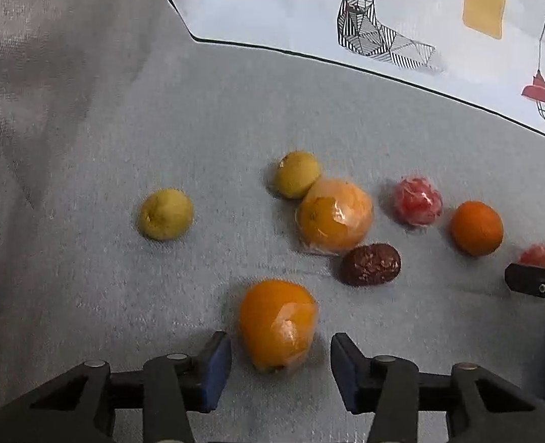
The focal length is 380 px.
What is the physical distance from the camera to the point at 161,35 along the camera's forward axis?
0.843 ft

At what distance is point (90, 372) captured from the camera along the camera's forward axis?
0.08 meters

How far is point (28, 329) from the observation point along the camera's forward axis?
0.475 feet

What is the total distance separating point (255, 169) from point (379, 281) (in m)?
0.10

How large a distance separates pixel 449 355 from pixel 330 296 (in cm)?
7.8

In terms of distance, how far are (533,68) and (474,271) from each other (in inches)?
13.45

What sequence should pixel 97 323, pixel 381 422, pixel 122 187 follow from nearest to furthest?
pixel 381 422
pixel 97 323
pixel 122 187

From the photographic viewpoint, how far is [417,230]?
9.04 inches

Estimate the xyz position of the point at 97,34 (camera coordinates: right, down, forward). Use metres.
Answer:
(-0.100, -0.109, 0.179)

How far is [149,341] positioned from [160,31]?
0.23 meters

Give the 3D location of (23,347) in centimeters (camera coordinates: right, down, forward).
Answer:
(-11.7, 5.6, 14.0)

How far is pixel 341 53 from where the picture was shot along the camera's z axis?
328mm

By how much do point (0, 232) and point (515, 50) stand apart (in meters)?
0.53

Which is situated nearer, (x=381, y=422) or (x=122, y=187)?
(x=381, y=422)

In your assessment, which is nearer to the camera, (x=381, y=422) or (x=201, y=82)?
(x=381, y=422)

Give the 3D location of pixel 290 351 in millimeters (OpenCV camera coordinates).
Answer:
(7, 50, 137)

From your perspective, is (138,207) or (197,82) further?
(197,82)

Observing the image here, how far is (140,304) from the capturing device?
172 mm

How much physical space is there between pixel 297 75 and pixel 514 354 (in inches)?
10.38

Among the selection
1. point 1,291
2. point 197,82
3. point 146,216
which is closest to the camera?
point 1,291

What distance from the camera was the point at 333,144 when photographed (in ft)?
0.84

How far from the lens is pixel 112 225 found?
0.19 m

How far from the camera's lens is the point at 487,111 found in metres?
0.33
